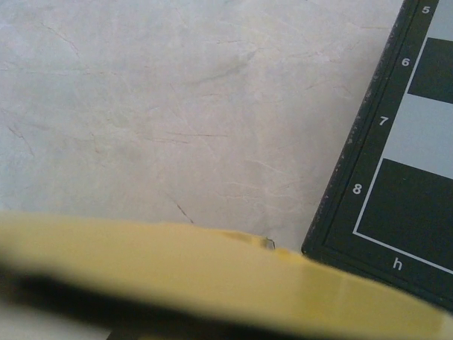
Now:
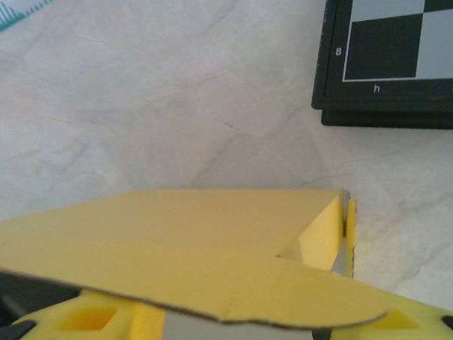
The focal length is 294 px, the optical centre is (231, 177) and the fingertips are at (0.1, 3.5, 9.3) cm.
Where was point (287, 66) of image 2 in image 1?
[279, 167]
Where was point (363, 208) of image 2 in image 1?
out of view
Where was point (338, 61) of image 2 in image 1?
[354, 202]
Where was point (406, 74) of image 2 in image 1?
[442, 264]
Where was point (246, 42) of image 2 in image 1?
[238, 115]
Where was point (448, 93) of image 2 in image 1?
out of view
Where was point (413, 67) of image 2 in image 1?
out of view
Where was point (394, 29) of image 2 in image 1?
[437, 193]
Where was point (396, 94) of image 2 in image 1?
[424, 285]
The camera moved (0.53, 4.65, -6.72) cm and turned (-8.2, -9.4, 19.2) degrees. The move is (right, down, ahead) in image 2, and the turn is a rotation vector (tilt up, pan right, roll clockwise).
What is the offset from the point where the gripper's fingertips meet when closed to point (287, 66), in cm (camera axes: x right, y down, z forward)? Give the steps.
Same point in image 1: (279, 167)
Lens distortion: small
With the camera's turn undone = (279, 167) rotated by (8.2, 9.4, -19.2) degrees = (317, 99)
Shift in y = 99 − 66 = 33 px
Pixels from centre = 99 − 177 = -78 px
Depth = (focal length × move down − pixels from centre × move ahead) / shift = (294 × 4.65 − (-78) × (-6.72)) / 33 = (1367.1 − 524.16) / 33 = 842.94 / 33 = 25.5 cm
Right of the camera = (x − centre x) × depth / focal length = (287 − 231) × 25.5 / 294 = 4.9 cm
Down from the camera = (y − centre y) × depth / focal length = (66 − 177) × 25.5 / 294 = -9.6 cm
Offset = (right, down, depth) − fingertips = (4.9, -9.6, 25.5) − (0.1, 3.5, 9.3) = (4.8, -13.1, 16.2) cm
Between the fingers? no
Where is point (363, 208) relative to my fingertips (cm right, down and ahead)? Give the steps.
Same point in image 1: out of view, so can't triangulate
Estimated depth ≈ 21.0 cm
Right of the camera ≈ 9.6 cm
Down from the camera ≈ 2.2 cm
Offset = (right, down, depth) − fingertips = (9.6, 2.2, 21.0) − (0.1, 3.5, 9.3) = (9.5, -1.3, 11.7) cm
Between the fingers? no
